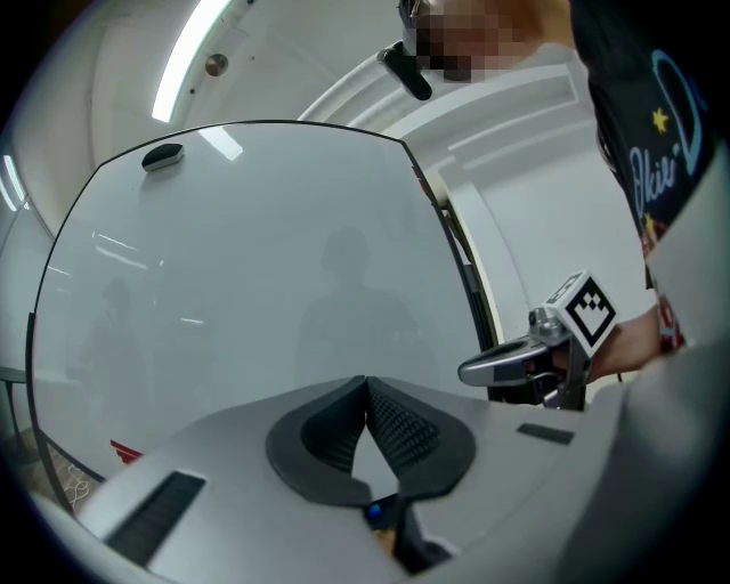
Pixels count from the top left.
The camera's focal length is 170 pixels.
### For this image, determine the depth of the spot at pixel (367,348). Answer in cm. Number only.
24.1

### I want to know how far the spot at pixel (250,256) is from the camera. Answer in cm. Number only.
22.8

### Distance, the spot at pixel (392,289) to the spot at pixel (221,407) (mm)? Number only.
303

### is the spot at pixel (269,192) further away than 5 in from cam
yes

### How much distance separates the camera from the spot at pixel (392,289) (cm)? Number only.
28.3

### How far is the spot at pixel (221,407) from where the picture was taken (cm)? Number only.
15.7

